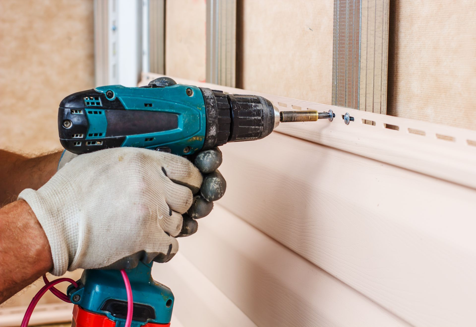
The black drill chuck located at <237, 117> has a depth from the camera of 43.8 cm.
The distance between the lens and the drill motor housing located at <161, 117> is 41.6 cm.
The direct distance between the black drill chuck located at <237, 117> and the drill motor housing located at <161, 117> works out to 6.0 cm.
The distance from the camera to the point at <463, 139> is 36.7 cm.
